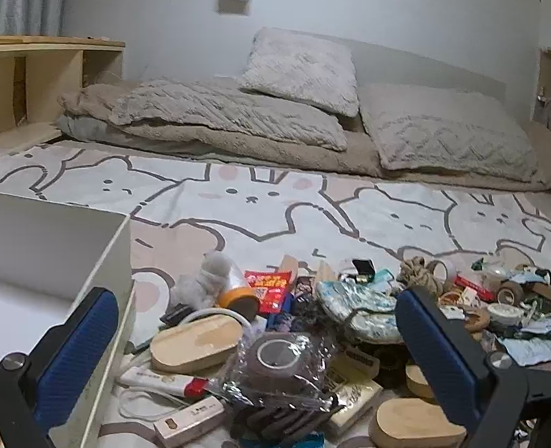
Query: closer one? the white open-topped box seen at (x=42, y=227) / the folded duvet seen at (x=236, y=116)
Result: The white open-topped box sits closer.
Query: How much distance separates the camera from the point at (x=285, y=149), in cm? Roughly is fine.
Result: That's 87 cm.
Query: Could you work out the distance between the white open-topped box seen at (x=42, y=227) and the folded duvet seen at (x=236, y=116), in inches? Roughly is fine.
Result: It comes to 27 in.
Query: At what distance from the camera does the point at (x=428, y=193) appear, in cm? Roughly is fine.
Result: The point at (x=428, y=193) sits about 78 cm away.
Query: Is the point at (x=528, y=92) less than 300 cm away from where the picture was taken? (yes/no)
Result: yes
